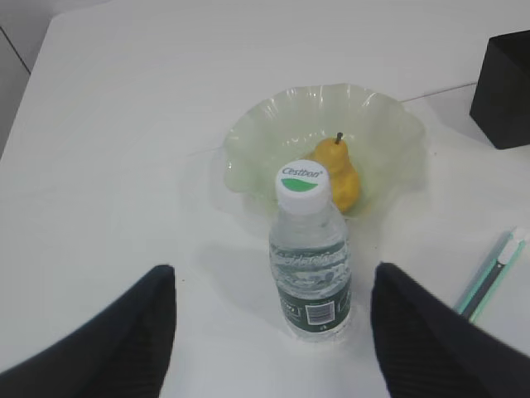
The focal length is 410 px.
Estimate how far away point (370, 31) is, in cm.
69.2
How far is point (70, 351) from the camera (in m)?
0.074
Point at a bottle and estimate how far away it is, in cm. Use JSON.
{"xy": [308, 236], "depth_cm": 25.3}
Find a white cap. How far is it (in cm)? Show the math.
Position in the image: (302, 180)
Endpoints: (298, 160), (307, 214)
Apparent span = sqrt((307 - 298)^2 + (214 - 160)^2) = 55 px
Real span ≈ 3.3 cm
Depth = focal length * real span / apparent span = 410 * 3.3 / 55 = 24.6 cm
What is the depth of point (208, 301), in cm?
39.2
